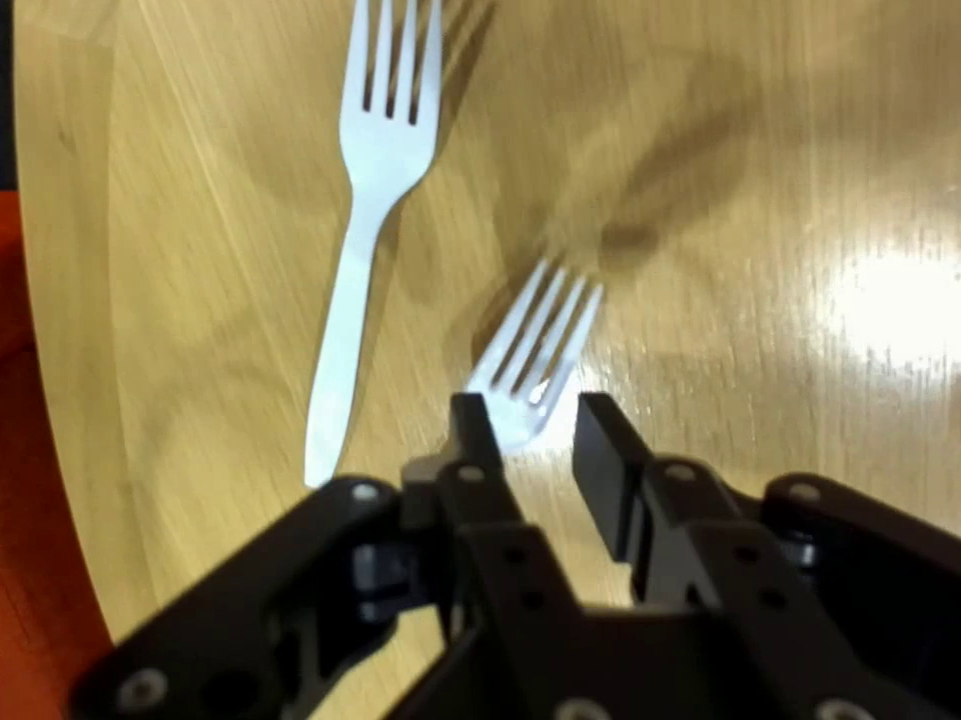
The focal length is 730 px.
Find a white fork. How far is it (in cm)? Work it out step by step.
Pixel: (520, 413)
Edge pixels: (492, 339), (567, 377)
Apparent span = √((567 - 492)² + (377 - 339)²) = 84 px
Physical span ≈ 2.3 cm
Distance = focal length · physical span / apparent span = 730 · 2.3 / 84 = 20.0 cm
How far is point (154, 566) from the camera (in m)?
0.289
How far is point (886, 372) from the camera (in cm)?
18.3
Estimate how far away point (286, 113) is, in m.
0.189
